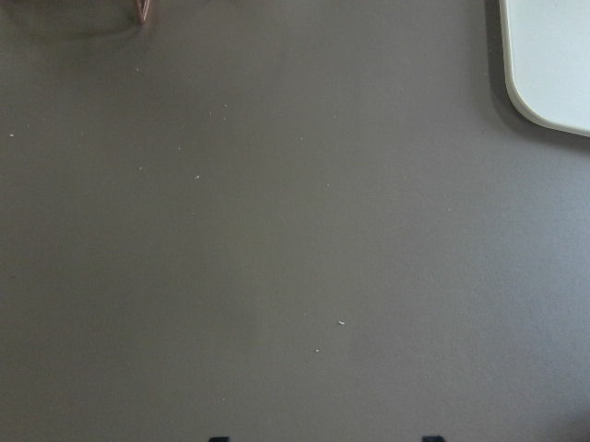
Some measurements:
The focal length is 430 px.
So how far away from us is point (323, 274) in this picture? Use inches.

Around 10.1 in.

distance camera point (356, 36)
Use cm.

31.3 cm.

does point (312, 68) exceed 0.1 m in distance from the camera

yes

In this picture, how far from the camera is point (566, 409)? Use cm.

I'd estimate 26.6 cm.

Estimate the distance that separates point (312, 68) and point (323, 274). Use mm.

Best guess: 144 mm.

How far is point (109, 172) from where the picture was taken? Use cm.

Close to 24.6 cm.

